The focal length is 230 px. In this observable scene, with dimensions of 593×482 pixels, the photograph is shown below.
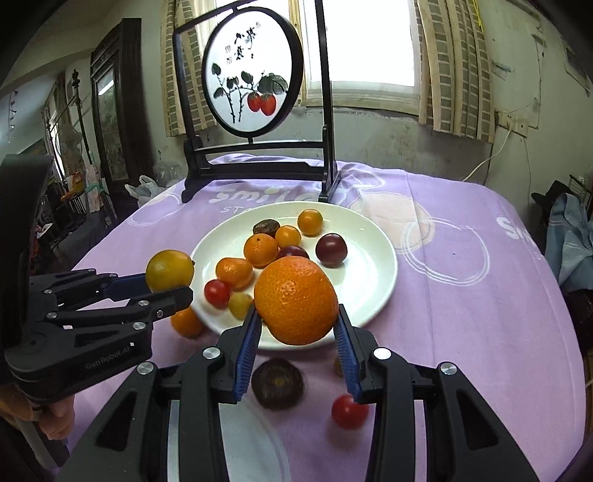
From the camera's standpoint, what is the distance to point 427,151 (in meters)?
0.83

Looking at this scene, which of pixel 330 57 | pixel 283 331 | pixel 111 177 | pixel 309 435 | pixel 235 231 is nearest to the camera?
pixel 283 331

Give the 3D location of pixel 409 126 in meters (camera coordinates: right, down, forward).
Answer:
(0.484, -0.546, 0.794)

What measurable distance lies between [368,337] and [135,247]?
0.43m

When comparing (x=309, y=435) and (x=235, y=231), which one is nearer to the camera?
(x=309, y=435)

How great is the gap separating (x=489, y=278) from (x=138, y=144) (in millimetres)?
1777

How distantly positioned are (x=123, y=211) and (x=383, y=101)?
1.91m

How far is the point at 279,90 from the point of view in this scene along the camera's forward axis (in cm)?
32.2

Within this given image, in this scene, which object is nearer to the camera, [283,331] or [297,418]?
[283,331]

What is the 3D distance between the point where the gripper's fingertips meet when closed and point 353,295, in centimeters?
13.0

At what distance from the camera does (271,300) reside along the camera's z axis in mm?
98

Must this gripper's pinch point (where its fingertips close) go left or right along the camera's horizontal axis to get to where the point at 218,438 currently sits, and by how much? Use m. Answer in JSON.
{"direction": "left", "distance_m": 0.022}

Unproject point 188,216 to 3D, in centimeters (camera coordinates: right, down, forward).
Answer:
(-22.2, -7.3, 42.0)

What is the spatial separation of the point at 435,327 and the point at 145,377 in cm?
24.8

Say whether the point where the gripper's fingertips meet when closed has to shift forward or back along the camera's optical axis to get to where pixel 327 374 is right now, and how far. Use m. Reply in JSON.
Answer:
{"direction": "forward", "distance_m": 0.056}

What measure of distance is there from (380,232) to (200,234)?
11.36 inches

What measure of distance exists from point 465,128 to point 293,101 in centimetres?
70.7

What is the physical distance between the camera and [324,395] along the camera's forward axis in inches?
6.65

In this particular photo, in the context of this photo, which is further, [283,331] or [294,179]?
[294,179]

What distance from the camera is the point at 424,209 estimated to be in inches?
14.16

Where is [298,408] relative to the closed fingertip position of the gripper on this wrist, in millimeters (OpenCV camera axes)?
(-1, 96, 32)

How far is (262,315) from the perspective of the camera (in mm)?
104

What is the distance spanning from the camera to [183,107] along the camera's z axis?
41.4 centimetres

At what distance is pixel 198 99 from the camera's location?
0.89 meters

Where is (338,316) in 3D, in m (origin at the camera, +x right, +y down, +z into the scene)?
(0.019, 0.031, 0.106)

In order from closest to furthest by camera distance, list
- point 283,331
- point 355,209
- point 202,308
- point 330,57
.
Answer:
1. point 283,331
2. point 202,308
3. point 355,209
4. point 330,57

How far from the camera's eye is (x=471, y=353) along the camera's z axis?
167 mm
